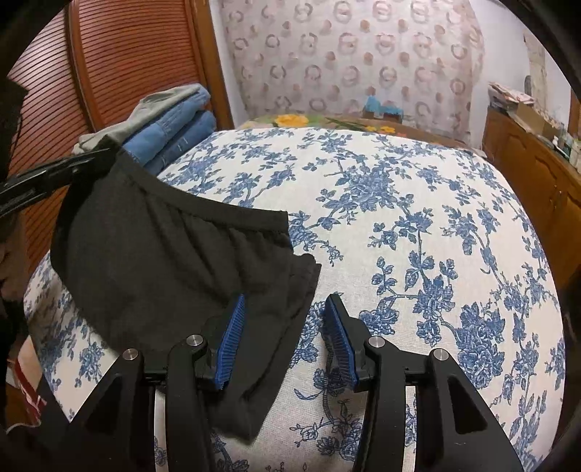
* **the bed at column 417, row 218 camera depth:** 6.6 inches
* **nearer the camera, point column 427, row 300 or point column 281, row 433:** point column 281, row 433
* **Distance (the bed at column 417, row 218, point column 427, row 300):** 3.1 inches
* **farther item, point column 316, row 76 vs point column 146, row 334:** point column 316, row 76
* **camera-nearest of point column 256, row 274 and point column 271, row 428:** point column 271, row 428
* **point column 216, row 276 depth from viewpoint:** 5.4 inches
